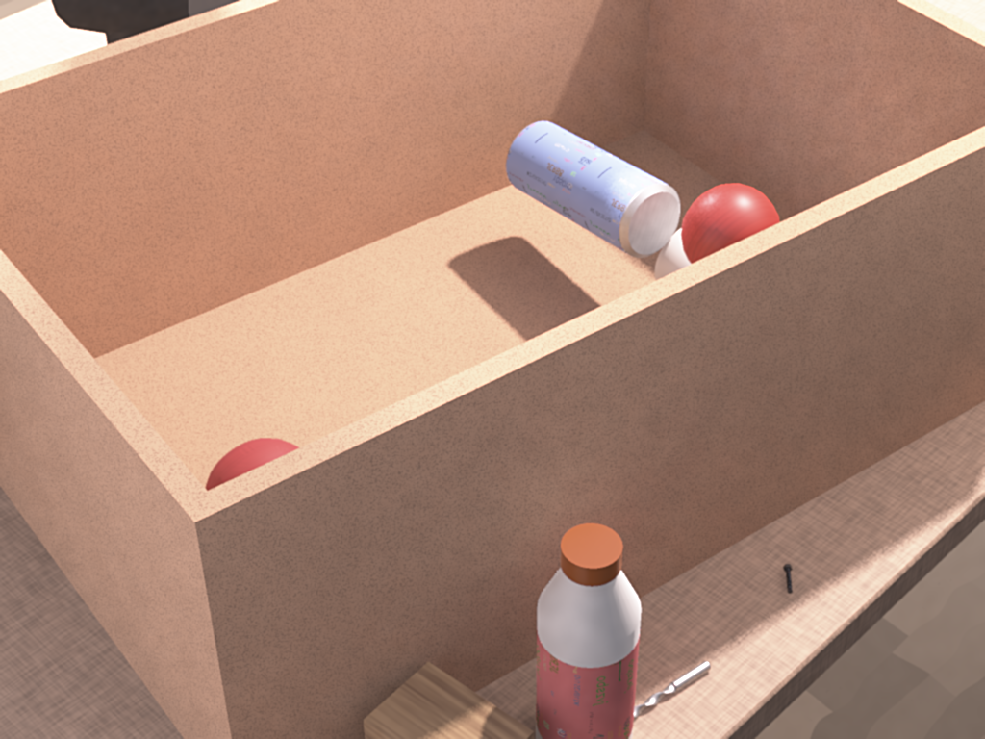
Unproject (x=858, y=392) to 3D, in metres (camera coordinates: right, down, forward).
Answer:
(0.219, 0.014, 1.033)

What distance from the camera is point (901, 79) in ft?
3.696

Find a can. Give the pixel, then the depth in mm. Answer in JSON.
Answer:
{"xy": [593, 189], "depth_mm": 1157}

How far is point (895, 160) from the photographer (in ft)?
3.811

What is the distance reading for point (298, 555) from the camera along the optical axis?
0.803 m

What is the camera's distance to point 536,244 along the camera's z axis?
127.1cm

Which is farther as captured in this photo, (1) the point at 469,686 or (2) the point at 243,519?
(1) the point at 469,686

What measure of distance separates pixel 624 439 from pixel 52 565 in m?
0.363

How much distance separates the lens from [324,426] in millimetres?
1120

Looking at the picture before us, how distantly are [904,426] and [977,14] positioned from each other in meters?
0.592

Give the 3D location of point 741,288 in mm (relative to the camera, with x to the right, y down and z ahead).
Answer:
(130, -43, 903)

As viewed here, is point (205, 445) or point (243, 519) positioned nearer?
point (243, 519)

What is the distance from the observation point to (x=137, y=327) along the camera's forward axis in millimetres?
1183

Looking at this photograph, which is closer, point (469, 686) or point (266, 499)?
point (266, 499)

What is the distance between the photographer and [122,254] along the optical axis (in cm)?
114.3

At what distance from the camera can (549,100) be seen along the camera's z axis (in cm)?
130.7

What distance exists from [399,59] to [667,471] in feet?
1.306

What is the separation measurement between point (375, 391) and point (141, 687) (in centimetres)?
27.4
